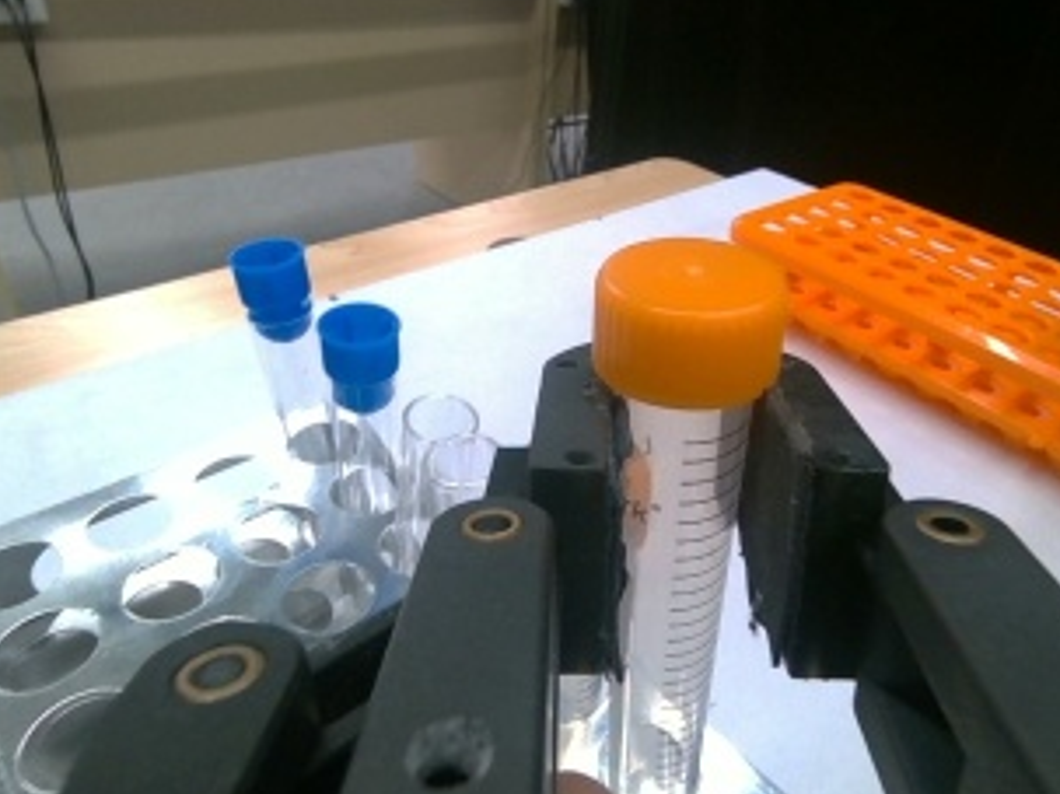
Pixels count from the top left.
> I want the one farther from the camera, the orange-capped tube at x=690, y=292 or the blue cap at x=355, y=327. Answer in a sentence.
Between the orange-capped tube at x=690, y=292 and the blue cap at x=355, y=327, the more distant from the lens is the blue cap.
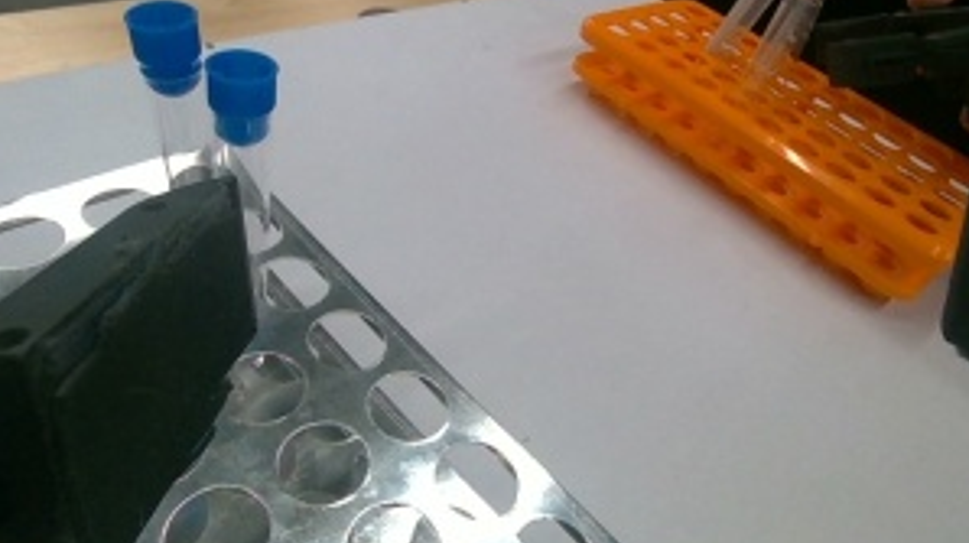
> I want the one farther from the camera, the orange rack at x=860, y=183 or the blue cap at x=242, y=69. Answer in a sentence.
Between the orange rack at x=860, y=183 and the blue cap at x=242, y=69, the more distant from the lens is the orange rack.
